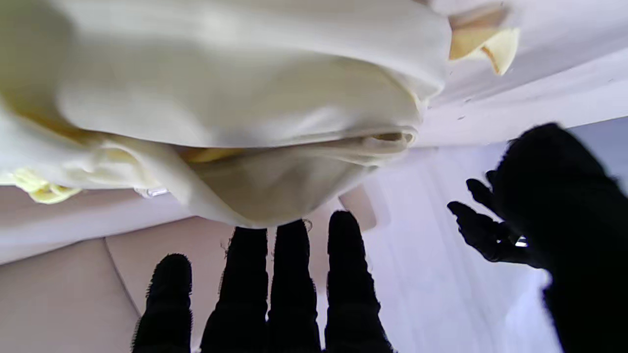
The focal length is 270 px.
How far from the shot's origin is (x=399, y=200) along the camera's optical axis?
67.6cm

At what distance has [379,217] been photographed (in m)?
0.63

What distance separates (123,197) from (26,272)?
0.498 feet

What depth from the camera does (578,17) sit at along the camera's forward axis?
16.4cm

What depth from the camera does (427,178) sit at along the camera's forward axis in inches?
29.29

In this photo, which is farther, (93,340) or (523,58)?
(93,340)

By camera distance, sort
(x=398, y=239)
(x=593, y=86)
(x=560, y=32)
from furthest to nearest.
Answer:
(x=398, y=239) > (x=593, y=86) > (x=560, y=32)

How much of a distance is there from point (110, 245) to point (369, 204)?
0.50 m

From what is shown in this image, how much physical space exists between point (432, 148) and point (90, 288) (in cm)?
84.5

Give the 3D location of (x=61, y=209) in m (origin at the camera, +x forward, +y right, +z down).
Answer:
(0.388, -0.354, 0.050)

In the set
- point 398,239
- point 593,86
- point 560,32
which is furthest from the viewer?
point 398,239

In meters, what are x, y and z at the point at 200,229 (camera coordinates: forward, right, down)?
(0.464, -0.177, 0.093)

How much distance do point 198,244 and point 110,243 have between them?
0.417ft

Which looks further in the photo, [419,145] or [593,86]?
[419,145]

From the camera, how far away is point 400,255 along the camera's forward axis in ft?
2.06

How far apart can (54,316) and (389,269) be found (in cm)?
59.1

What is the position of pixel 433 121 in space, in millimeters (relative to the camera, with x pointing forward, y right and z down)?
(432, 211, -88)

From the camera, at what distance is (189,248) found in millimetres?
448

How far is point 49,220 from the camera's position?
37.9 cm

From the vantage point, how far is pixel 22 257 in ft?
1.18

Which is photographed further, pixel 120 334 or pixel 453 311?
pixel 453 311

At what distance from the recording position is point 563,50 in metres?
0.21

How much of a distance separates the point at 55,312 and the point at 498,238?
0.56 meters
